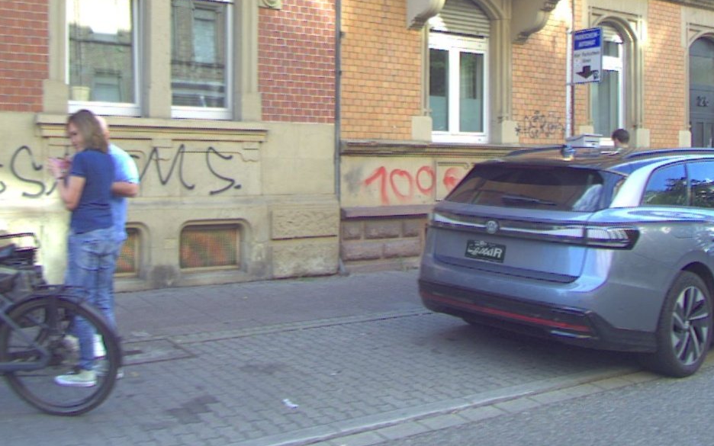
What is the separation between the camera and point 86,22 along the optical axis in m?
12.6

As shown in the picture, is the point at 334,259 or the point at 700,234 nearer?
the point at 700,234

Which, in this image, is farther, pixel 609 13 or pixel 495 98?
pixel 609 13

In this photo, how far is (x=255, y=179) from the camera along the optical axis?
8.36 m

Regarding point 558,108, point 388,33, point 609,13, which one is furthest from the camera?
point 609,13

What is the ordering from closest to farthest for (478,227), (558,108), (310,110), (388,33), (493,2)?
(478,227) → (310,110) → (388,33) → (493,2) → (558,108)

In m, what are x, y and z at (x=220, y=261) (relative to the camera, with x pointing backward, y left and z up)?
(-8.29, 1.53, -0.41)

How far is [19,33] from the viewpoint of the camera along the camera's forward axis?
21.8 ft

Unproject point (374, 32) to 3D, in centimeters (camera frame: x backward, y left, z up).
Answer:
(-933, -20, 228)

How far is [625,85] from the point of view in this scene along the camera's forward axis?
12956 mm

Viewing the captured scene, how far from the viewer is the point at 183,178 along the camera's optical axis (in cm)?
781

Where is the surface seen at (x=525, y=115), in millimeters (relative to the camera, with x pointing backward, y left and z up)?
(-11151, -2383, 1501)

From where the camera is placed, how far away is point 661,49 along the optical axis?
43.9ft

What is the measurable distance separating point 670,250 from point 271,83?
4.54 m

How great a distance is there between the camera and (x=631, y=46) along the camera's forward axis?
12.9 m

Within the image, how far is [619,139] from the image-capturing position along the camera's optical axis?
10.5 meters

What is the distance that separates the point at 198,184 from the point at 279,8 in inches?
86.3

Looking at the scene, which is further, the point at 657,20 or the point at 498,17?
the point at 657,20

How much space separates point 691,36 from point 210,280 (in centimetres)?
1079

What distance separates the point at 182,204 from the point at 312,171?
1781 millimetres

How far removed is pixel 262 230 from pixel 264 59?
1871mm

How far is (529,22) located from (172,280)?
241 inches

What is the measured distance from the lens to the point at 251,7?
27.0 ft
